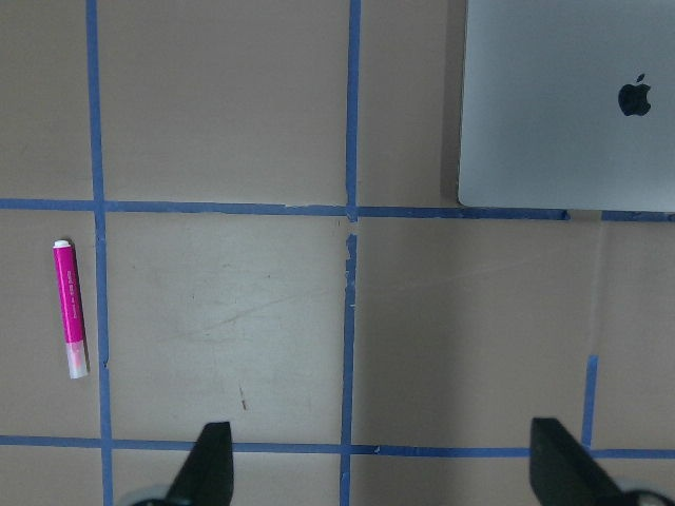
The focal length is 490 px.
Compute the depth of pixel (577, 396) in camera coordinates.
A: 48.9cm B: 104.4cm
A
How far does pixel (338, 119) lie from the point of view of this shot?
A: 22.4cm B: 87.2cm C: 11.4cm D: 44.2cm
D
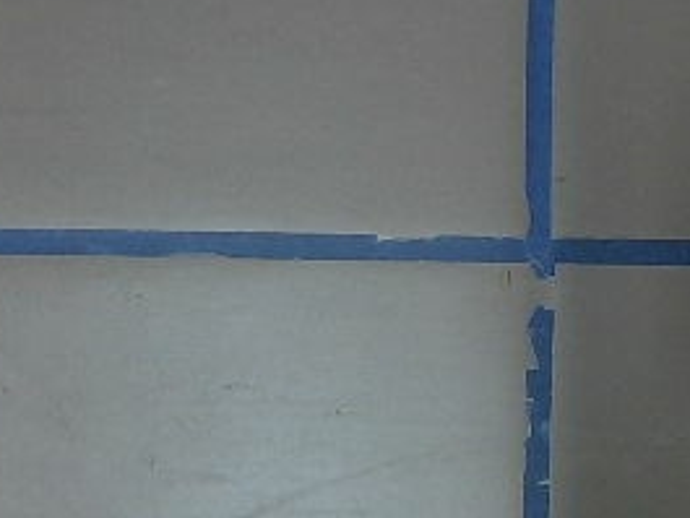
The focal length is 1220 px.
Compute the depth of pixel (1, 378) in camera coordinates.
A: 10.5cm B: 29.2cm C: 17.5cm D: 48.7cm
D
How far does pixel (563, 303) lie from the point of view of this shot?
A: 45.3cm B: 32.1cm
A
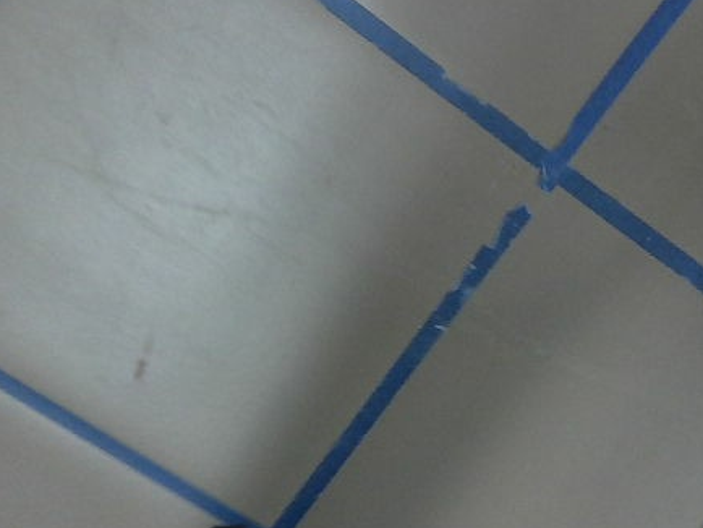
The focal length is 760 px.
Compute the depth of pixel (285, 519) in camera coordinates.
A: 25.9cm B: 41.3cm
B
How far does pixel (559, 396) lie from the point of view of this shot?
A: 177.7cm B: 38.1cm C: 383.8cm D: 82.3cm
B
